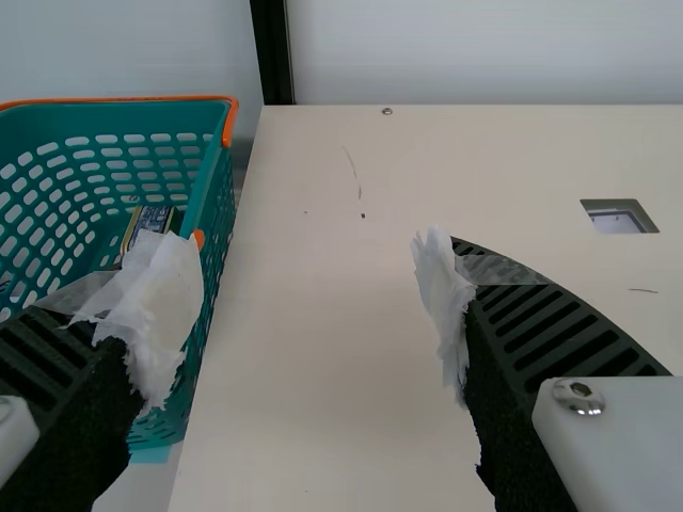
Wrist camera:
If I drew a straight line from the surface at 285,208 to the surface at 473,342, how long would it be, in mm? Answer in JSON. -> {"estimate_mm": 346}
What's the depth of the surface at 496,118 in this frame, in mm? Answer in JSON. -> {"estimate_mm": 533}
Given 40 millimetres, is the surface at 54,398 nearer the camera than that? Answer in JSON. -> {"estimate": false}
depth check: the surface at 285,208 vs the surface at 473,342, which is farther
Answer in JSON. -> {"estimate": "surface at 285,208"}
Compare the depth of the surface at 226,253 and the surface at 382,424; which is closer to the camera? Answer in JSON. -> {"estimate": "surface at 382,424"}
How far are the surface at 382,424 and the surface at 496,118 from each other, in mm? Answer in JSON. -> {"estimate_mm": 417}
